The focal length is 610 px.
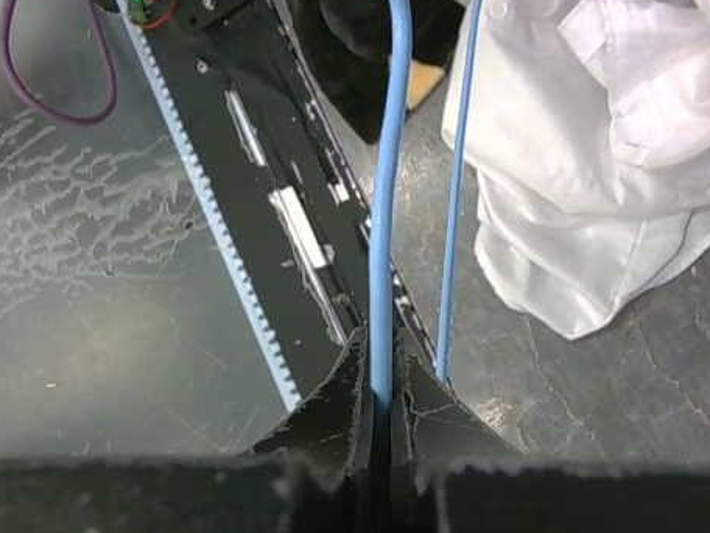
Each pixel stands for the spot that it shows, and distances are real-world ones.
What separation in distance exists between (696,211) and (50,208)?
534 mm

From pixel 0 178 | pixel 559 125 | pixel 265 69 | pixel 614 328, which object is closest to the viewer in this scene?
pixel 559 125

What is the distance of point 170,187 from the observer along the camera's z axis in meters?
0.529

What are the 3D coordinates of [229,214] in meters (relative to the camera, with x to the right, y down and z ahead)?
(-0.103, -0.043, 0.510)

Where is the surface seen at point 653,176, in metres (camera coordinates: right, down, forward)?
(0.188, -0.056, 0.372)

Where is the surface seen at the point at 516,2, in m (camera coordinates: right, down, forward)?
(0.102, -0.166, 0.378)

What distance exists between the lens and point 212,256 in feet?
1.684

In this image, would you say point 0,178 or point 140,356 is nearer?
point 140,356

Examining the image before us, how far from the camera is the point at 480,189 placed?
421 mm

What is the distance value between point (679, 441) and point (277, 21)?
17.40 inches

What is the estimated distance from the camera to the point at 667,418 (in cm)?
40.0

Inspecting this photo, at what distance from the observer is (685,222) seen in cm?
39.1

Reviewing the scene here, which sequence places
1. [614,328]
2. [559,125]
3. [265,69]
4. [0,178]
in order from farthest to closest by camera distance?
[0,178], [265,69], [614,328], [559,125]

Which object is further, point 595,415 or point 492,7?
point 595,415

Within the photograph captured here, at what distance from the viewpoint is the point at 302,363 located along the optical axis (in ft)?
1.584

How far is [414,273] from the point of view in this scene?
0.460 metres

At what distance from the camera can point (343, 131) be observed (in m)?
0.483

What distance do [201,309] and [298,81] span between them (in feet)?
0.665

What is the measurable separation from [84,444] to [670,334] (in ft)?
1.603

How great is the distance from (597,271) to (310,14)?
0.285m

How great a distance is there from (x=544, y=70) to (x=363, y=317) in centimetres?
21.8

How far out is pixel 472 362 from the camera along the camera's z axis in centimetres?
44.3

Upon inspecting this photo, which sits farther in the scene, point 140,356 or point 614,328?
point 140,356
